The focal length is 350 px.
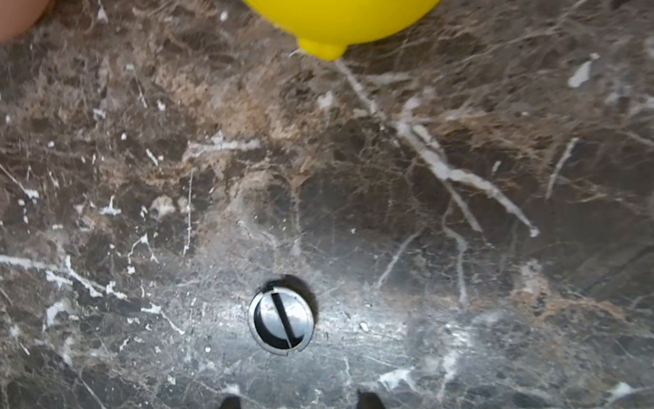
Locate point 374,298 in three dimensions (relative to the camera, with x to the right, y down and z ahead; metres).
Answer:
(0.024, 0.047, 0.188)

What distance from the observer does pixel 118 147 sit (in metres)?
0.197

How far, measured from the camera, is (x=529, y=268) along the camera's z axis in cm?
17.7

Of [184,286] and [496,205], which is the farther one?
[184,286]

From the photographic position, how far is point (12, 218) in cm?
21.1

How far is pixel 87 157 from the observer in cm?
20.0

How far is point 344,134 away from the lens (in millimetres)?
181

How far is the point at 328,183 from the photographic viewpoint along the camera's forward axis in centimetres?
18.4

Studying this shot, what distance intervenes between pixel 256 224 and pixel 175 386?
113mm

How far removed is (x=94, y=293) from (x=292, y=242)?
0.441 ft

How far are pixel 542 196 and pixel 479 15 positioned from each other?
8.3 centimetres

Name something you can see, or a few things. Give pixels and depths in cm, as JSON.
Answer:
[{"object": "loose black plug", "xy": [281, 314], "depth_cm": 19.1}]

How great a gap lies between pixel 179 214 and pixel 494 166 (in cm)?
16.8

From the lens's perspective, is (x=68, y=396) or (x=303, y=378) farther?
(x=68, y=396)

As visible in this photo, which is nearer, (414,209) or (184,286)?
(414,209)

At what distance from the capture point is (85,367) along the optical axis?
0.710 ft

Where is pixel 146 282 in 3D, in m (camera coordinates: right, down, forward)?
(-0.111, 0.045, 0.204)

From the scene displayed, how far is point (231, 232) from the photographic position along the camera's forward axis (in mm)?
194
